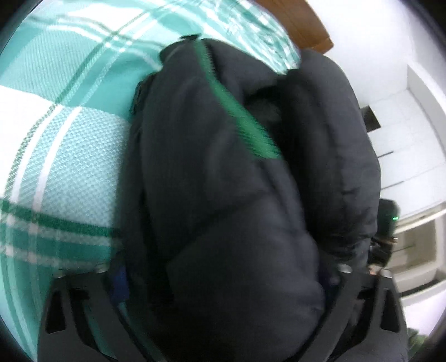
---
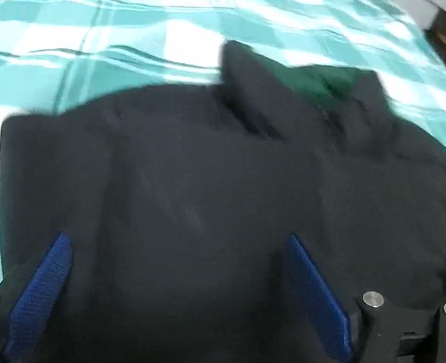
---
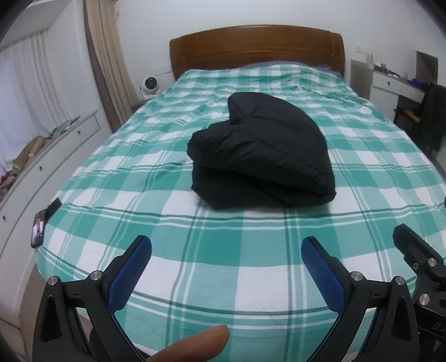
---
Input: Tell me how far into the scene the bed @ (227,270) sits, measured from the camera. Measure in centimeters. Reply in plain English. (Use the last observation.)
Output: By my estimate, the bed @ (227,270) is 26.0 cm from the camera.
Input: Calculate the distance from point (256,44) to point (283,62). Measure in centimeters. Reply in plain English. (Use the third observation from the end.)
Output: Measured point to point, point (256,44) and point (283,62) are 57.9 cm apart.
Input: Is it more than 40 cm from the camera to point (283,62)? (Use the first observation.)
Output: Yes
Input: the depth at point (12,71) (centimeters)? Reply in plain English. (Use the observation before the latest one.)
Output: From where the picture was taken, point (12,71) is about 24.0 cm away.
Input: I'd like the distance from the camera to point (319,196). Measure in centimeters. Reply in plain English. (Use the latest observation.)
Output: The distance between the camera and point (319,196) comes out to 28.6 cm.
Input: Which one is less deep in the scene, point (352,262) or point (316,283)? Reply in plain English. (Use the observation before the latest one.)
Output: Of point (352,262) and point (316,283), the camera is closer to point (316,283).
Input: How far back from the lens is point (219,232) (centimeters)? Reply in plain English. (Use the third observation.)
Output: Point (219,232) has a depth from the camera of 31.8 cm.
